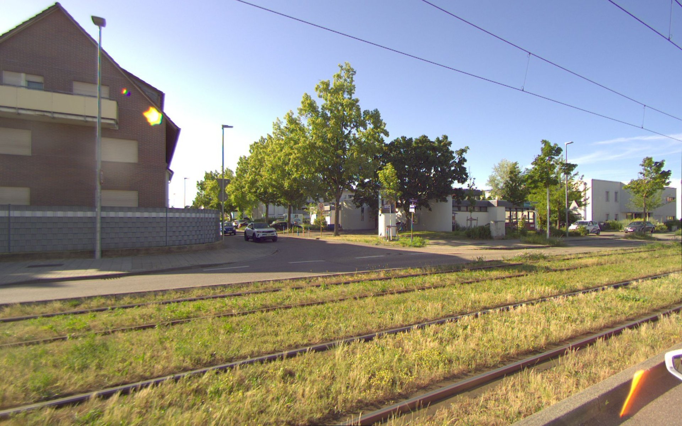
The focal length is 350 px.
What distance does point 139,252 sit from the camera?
14.4 metres

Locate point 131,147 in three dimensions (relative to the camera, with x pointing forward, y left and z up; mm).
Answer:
(19498, 11801, 3669)

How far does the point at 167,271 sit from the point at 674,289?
42.3ft

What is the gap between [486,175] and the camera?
59959 millimetres

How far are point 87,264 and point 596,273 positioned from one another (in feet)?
50.6

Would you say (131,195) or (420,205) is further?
(420,205)

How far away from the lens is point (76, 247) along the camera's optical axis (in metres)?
13.3

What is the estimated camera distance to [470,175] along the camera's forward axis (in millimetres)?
29197

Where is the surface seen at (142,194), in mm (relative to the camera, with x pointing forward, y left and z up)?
(19665, 11301, 1123)

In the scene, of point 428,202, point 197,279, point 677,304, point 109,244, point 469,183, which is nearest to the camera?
point 677,304

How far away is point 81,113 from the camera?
17.3 meters

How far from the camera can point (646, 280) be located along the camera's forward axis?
7.88 meters

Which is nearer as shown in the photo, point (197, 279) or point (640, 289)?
point (640, 289)

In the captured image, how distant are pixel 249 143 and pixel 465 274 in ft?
150

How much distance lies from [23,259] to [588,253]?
70.8 ft

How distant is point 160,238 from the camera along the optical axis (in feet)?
49.6

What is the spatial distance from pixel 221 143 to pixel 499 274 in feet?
58.0

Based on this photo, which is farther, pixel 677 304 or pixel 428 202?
pixel 428 202

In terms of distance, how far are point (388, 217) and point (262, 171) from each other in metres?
20.8

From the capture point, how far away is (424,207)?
38.2 metres

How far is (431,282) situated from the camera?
26.8 ft

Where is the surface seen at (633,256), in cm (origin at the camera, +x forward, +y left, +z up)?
(1317, -1092, -149)

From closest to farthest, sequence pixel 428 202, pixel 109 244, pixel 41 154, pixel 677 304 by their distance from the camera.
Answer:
pixel 677 304 → pixel 109 244 → pixel 41 154 → pixel 428 202
